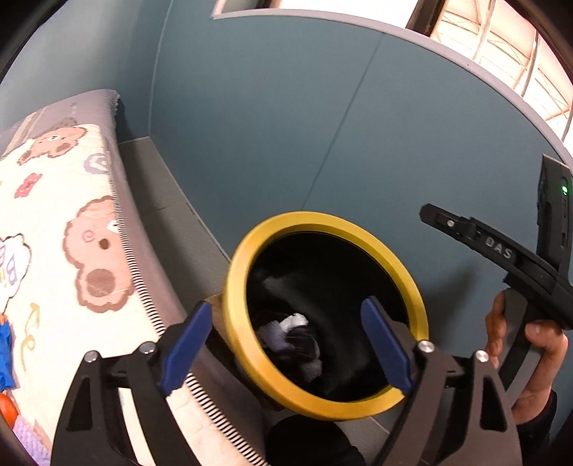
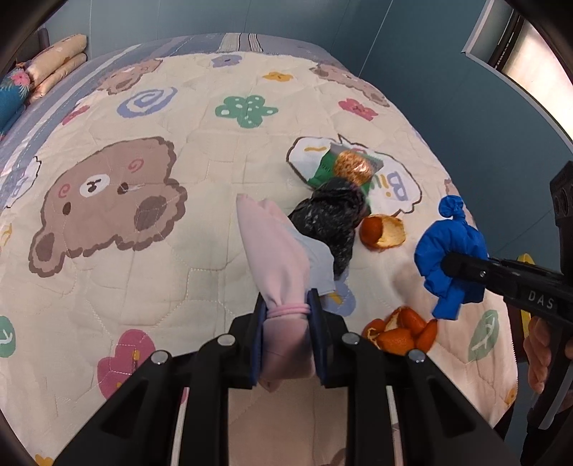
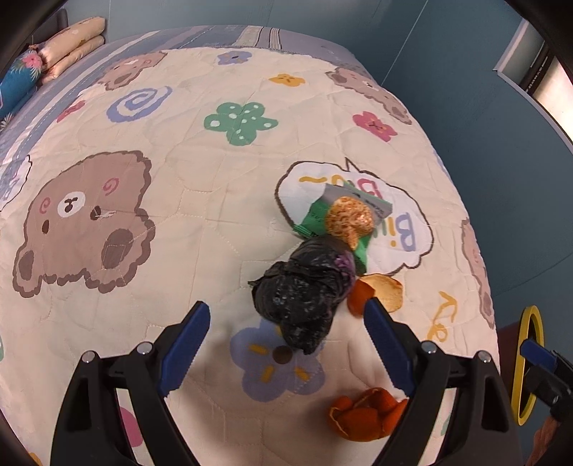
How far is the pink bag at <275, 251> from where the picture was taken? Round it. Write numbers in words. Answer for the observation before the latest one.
five inches
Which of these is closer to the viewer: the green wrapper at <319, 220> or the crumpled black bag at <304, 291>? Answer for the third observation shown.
the crumpled black bag
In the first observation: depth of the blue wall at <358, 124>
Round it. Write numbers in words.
thirteen inches
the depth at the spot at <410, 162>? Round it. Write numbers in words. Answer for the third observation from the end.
eleven inches
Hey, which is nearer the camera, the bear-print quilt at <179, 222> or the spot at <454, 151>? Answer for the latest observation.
the bear-print quilt at <179, 222>
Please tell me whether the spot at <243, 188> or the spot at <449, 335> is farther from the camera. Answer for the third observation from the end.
the spot at <243, 188>
